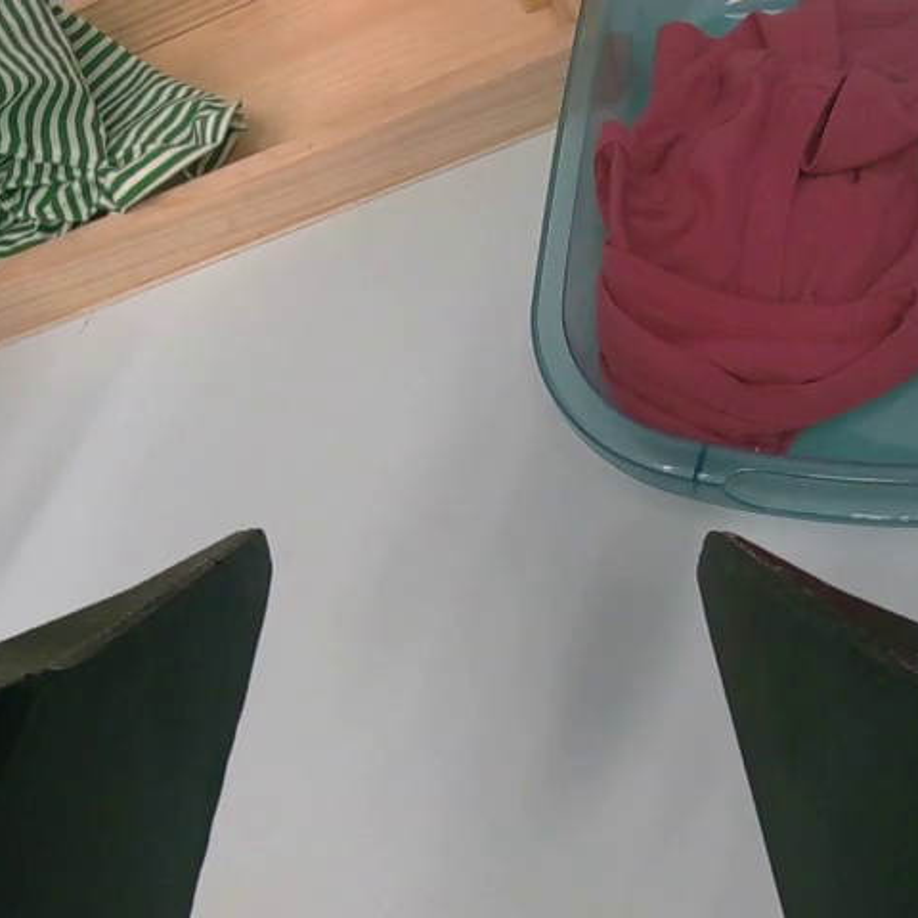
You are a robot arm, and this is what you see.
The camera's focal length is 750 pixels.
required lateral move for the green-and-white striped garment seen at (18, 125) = left
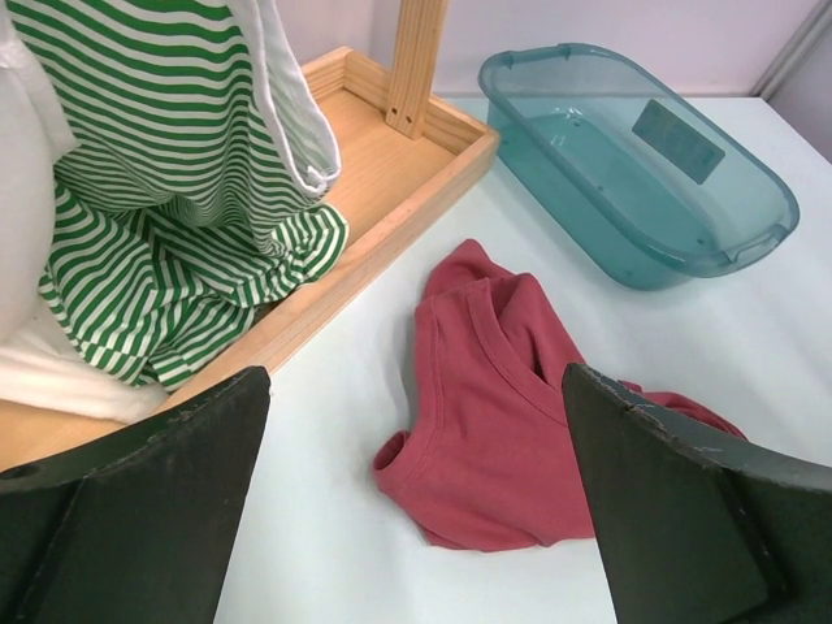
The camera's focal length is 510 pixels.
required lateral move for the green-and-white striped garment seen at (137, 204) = left
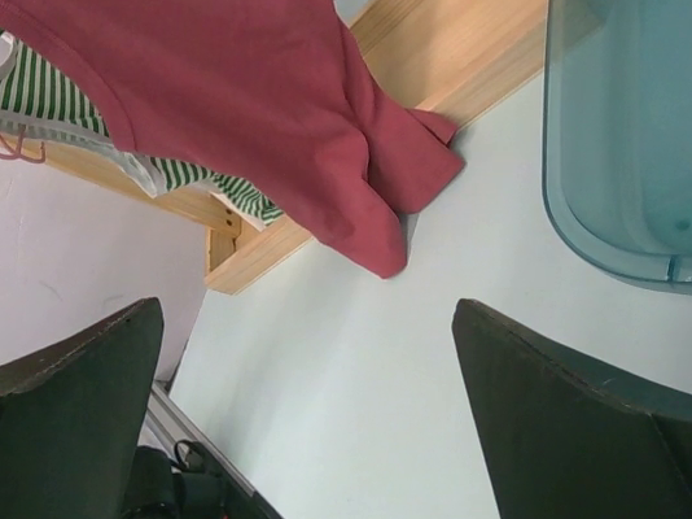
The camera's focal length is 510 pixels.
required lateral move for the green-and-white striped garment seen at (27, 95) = left
